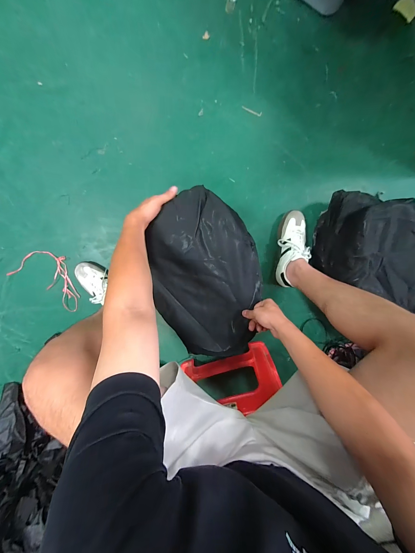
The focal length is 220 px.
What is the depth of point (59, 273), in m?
0.808
